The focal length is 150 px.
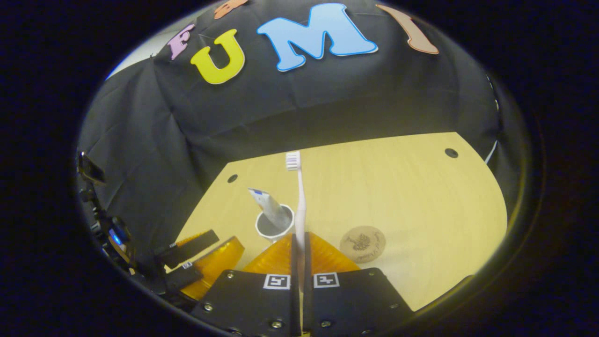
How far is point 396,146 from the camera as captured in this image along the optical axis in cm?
44.9

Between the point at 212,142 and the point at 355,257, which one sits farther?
the point at 212,142

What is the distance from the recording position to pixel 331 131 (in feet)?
1.819

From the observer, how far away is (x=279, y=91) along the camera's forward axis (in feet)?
1.580

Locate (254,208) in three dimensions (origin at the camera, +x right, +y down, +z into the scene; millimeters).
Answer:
(-139, 121, 431)

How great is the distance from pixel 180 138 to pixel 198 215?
527 millimetres

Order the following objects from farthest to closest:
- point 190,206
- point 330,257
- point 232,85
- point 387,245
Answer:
point 190,206 > point 232,85 > point 387,245 > point 330,257

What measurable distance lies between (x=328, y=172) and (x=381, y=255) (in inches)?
12.28

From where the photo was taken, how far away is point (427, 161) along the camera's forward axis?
342mm

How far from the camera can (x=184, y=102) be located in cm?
55.6

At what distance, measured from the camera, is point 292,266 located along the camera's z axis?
0.085 metres

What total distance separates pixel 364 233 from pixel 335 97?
46.5 centimetres

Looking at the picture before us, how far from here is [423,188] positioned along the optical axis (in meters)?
0.291

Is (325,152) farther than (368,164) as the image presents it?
Yes

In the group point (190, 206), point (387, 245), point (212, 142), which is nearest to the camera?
point (387, 245)

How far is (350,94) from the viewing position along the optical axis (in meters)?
0.414

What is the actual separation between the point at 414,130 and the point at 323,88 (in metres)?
0.380

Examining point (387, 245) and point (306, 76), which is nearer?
point (387, 245)

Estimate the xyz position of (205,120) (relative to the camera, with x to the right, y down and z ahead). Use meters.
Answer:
(-0.498, -0.314, 0.631)

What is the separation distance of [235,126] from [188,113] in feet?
1.098

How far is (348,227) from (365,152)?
0.309m

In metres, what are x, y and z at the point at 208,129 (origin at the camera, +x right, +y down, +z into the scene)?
(-0.492, -0.262, 0.666)

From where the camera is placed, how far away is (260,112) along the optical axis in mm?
577
